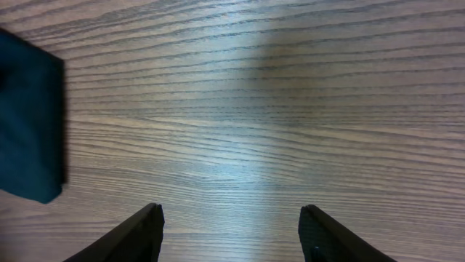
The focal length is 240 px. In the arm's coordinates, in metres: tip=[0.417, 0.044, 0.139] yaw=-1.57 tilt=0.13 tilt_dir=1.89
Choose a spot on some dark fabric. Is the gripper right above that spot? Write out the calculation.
Dark fabric: pixel (31, 68)
Going straight down, the gripper lands at: (251, 97)
Error right in the picture ≈ -0.227 m
Error up in the picture ≈ 0.021 m
Picture right, in the arm's axes = (cos(yaw), sin(yaw)) = (cos(-1.57), sin(-1.57)) = (0.001, -1.000)
Picture up, in the arm's axes = (-sin(yaw), cos(yaw)) = (1.000, 0.001)
Move = error right * picture right + error up * picture up = -0.227 * (0.001, -1.000) + 0.021 * (1.000, 0.001) = (0.021, 0.227) m
Goal = tip + move = (0.417, 0.044) + (0.021, 0.227) = (0.438, 0.271) m
Distance to move = sqrt(0.021^2 + 0.227^2) = 0.228 m
Lined up (within 0.02 m)? 0.228 >= 0.02, so no
